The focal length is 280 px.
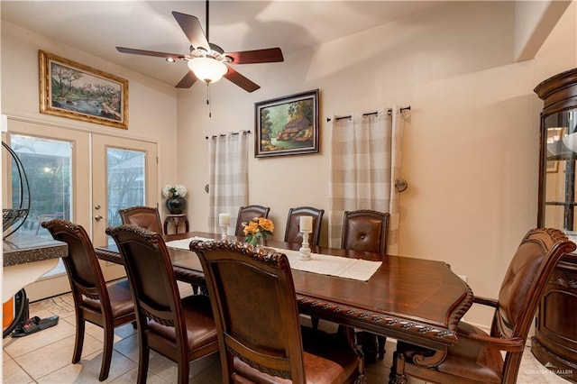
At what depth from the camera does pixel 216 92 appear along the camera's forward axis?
13.5 ft

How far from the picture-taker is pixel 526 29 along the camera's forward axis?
2057 mm

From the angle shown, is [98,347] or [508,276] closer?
[508,276]

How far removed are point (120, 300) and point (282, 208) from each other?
79.8 inches

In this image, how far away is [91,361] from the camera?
6.94 feet

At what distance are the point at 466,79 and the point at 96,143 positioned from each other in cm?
428

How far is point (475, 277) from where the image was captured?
2.52m

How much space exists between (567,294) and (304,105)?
112 inches

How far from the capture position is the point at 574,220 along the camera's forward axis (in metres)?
2.05

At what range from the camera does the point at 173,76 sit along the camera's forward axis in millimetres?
4191

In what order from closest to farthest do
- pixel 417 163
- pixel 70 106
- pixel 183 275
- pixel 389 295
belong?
pixel 389 295 < pixel 183 275 < pixel 417 163 < pixel 70 106

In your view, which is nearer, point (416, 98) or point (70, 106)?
point (416, 98)

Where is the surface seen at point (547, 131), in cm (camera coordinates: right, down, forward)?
(200, -47, 216)

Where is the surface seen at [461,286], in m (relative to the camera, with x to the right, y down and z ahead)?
(0.92, 0.50, 1.50)

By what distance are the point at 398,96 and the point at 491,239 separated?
1589mm

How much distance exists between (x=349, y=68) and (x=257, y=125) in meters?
1.34

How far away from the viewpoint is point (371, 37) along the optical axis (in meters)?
2.99

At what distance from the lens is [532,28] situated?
6.34ft

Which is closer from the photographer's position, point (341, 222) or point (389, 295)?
point (389, 295)

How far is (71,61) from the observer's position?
11.1 ft

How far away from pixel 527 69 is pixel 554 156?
756mm

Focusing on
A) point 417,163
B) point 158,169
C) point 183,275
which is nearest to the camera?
point 183,275

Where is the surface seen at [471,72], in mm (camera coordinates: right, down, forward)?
(1651, -1075, 2521)
